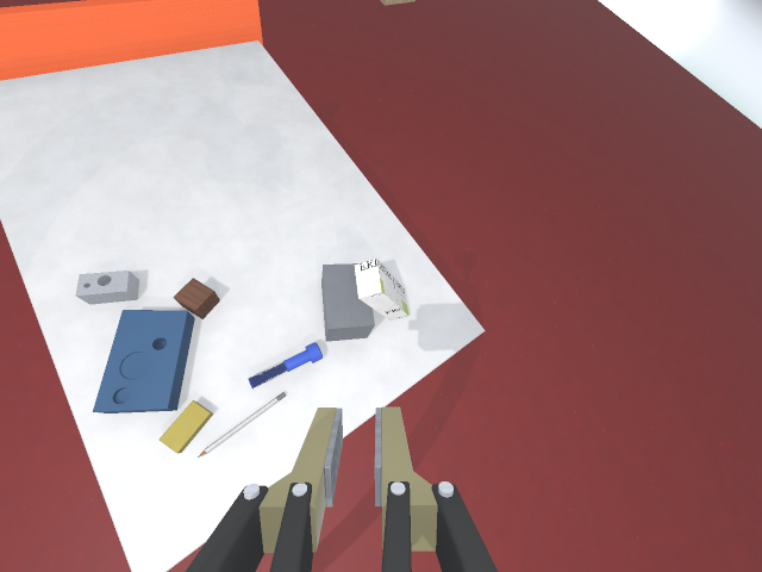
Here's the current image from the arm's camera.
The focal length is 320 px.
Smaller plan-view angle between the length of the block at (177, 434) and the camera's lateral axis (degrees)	59
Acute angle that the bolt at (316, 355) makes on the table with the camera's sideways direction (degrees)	30
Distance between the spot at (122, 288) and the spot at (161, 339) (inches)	4
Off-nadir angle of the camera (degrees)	28
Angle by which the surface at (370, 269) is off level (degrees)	32
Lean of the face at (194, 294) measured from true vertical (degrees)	90
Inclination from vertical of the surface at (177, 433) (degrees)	90
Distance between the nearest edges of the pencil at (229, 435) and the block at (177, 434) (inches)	1
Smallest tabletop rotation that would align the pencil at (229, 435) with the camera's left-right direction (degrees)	39
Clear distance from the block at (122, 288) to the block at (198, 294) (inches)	3
